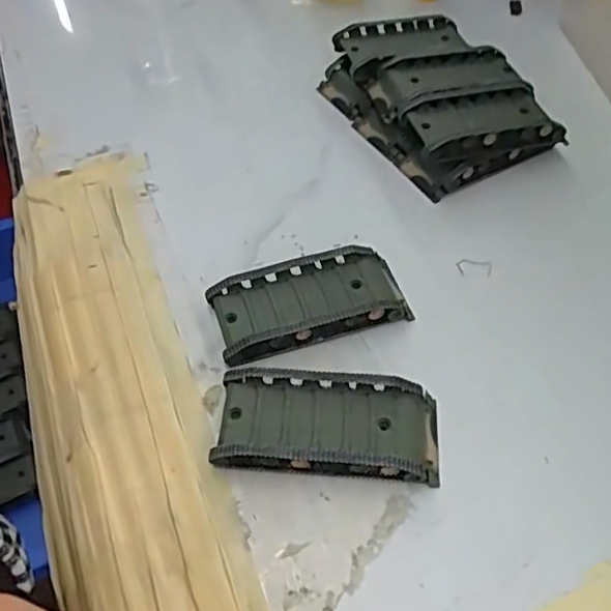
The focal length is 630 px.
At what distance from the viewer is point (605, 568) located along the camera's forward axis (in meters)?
0.25

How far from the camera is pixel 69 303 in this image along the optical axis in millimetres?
323

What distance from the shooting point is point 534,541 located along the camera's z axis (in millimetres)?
262

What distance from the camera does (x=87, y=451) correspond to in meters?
0.28

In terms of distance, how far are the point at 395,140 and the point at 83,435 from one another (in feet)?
0.83

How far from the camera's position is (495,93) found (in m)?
0.39

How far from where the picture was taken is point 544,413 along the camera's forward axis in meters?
0.30

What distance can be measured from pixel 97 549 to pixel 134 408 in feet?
0.20

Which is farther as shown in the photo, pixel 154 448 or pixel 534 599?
pixel 154 448

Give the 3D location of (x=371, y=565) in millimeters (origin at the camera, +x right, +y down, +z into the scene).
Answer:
(26, 105, 255)

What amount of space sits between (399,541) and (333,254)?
0.14m

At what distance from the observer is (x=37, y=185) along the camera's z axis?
0.38 meters

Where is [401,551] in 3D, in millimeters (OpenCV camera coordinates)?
(39, 100, 259)

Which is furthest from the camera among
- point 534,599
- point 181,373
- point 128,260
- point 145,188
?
point 145,188

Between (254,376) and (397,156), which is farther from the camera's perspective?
(397,156)

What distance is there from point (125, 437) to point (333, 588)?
0.358 ft

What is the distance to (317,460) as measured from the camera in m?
0.26

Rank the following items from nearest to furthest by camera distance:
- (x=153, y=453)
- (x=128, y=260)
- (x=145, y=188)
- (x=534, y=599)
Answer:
(x=534, y=599) < (x=153, y=453) < (x=128, y=260) < (x=145, y=188)

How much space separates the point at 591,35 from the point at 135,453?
432mm

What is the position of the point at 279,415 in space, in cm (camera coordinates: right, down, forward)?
(-1.2, 4.9, 28.1)

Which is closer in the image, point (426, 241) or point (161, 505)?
point (161, 505)

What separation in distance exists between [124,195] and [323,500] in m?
0.22

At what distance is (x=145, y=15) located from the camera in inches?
17.13
